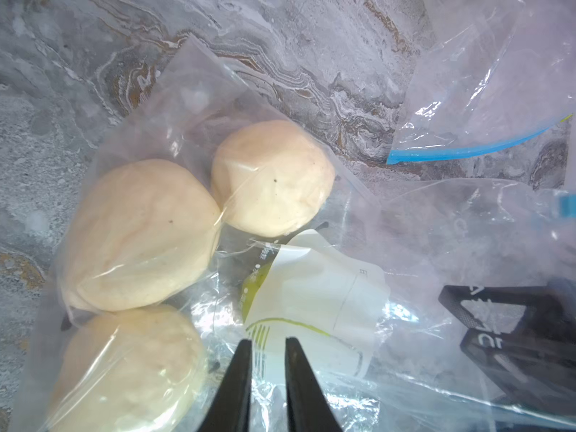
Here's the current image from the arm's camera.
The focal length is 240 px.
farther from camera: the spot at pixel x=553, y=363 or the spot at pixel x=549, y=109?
My answer is the spot at pixel x=549, y=109.

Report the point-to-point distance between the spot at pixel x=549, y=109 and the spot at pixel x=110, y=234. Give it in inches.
About 22.7 in.

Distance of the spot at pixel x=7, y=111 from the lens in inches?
It's 5.1 in away.

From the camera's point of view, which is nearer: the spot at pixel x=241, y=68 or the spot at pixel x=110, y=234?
It looks like the spot at pixel x=110, y=234 is nearer.

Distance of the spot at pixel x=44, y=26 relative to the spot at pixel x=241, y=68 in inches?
Around 4.8 in, point to point.

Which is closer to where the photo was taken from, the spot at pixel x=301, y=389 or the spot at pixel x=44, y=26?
It looks like the spot at pixel x=301, y=389 is nearer.

